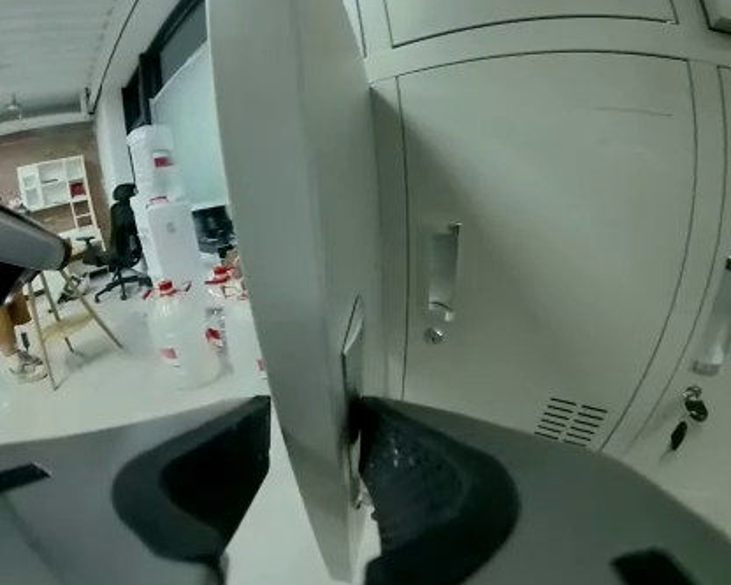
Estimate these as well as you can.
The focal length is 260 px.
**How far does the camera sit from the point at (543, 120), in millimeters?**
Approximately 174mm

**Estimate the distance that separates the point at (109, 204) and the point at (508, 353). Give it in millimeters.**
Approximately 4798mm

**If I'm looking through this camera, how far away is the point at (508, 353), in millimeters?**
Approximately 267mm

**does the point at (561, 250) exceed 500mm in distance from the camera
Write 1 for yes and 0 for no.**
0

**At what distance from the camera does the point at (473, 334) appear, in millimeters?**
Approximately 280mm

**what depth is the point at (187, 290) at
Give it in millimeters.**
Approximately 1029mm

